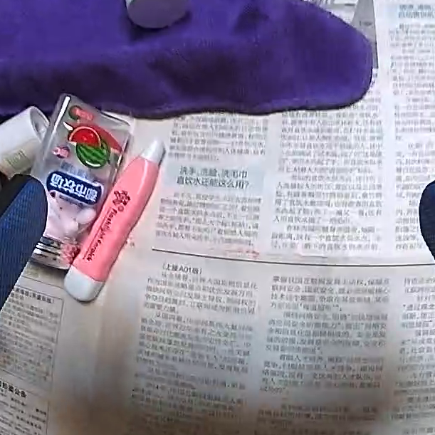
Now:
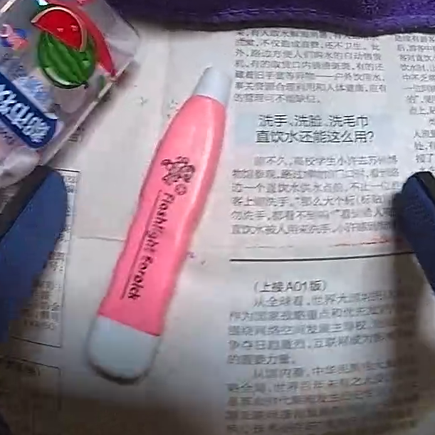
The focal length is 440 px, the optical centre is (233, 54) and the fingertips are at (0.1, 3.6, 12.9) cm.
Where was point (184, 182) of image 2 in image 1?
[123, 204]
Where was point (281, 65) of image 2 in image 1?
[199, 135]
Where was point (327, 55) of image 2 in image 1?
[229, 128]
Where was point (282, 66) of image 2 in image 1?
[199, 135]
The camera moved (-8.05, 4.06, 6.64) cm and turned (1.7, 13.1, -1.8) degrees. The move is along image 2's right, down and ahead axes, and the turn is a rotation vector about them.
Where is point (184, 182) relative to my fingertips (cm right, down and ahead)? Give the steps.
Match in image 1: (123, 204)
Lens distortion: large, but it has little effect on this depth
With the camera's turn undone = (123, 204) rotated by (-1.7, -13.1, 1.8) degrees = (0, 228)
Parallax in x = 0 − 184 = -184 px
Pixels from centre = 0 − 233 = -233 px
Depth = (focal length × move right − pixels from centre × move ahead) ÷ parallax = (440 × (-8.05) − (-233) × 6.64) ÷ (-184) = (-3542 − (-1547.12)) ÷ (-184) = -1994.88 ÷ (-184) = 10.8 cm
Right of the camera = (x − centre x) × depth ÷ focal length = (184 − 233) × 10.8 ÷ 440 = -1.2 cm
Down from the camera = (y − centre y) × depth ÷ focal length = (182 − 54) × 10.8 ÷ 440 = 3.1 cm
From the fingertips = (right, down, depth) − fingertips = (-1.2, 3.1, 10.8) − (0.1, 3.6, 12.9) = (-1.3, -0.5, -2.1) cm
Between the fingers? yes
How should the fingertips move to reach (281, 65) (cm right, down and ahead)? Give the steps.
Match in image 1: (199, 135)
Lens distortion: small
With the camera's turn undone = (199, 135) rotated by (-1.7, -13.1, 1.8) degrees = (91, 150)
Parallax in x = 91 − 281 = -190 px
Pixels from centre = 91 − 233 = -142 px
Depth = (focal length × move right − pixels from centre × move ahead) ÷ parallax = (440 × (-8.05) − (-142) × 6.64) ÷ (-190) = (-3542 − (-942.88)) ÷ (-190) = -2599.12 ÷ (-190) = 13.7 cm
Right of the camera = (x − centre x) × depth ÷ focal length = (281 − 233) × 13.7 ÷ 440 = 1.5 cm
Down from the camera = (y − centre y) × depth ÷ focal length = (65 − 54) × 13.7 ÷ 440 = 0.3 cm
From the fingertips = (right, down, depth) − fingertips = (1.5, 0.3, 13.7) − (0.1, 3.6, 12.9) = (1.4, -3.3, 0.8) cm
Between the fingers? no
